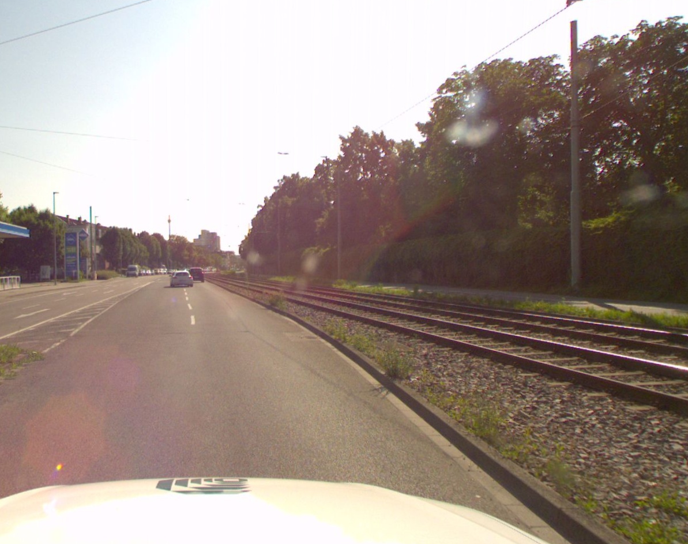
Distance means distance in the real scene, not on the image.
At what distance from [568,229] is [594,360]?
55.0 feet

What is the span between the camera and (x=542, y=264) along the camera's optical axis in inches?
1072

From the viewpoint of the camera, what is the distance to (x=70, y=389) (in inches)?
257

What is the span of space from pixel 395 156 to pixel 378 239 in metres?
7.57

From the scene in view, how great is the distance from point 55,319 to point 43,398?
11.1 meters

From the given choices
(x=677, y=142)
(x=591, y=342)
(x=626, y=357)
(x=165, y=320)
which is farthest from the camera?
(x=677, y=142)

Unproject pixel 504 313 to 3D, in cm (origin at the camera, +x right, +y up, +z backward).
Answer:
(438, -120, -1843)

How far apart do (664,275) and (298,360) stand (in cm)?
1611

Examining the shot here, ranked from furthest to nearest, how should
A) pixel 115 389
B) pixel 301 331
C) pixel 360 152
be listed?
pixel 360 152, pixel 301 331, pixel 115 389

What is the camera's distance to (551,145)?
1434 inches

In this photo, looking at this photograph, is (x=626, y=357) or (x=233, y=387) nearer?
(x=233, y=387)

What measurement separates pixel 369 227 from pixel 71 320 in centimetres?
4117

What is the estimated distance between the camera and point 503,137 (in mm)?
36825

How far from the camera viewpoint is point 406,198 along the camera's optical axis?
47036mm

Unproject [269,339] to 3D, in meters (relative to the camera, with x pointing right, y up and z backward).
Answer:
(-1.68, -1.41, -11.92)

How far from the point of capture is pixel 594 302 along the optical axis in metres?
20.5

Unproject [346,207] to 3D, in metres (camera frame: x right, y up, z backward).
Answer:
(-0.36, 6.20, -56.66)

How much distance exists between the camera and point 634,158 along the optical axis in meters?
38.5

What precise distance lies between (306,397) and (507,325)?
985 cm

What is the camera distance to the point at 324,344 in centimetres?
1121

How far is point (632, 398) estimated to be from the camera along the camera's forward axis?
7.44m

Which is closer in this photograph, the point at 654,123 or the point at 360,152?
the point at 654,123

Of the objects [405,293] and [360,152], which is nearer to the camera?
[405,293]
